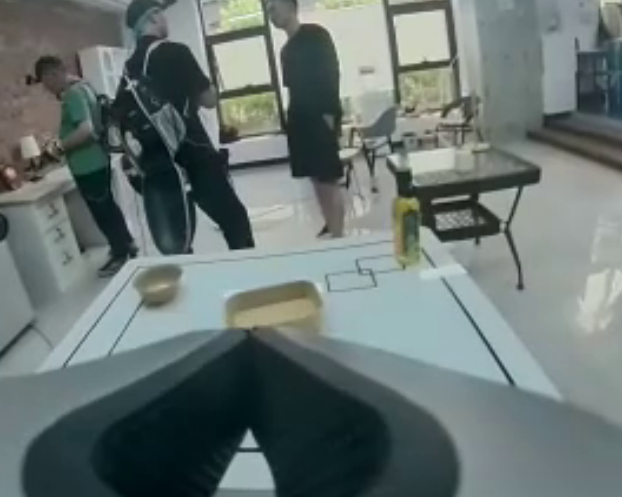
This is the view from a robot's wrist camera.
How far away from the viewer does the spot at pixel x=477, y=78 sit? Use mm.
4072 millimetres

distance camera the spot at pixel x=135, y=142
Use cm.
148.5 centimetres

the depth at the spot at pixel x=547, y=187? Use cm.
288.4 centimetres

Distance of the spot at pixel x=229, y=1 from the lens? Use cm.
385.0 centimetres

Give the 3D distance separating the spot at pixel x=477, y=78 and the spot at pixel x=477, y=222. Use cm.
320.1 centimetres

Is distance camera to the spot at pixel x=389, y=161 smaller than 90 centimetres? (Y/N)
N

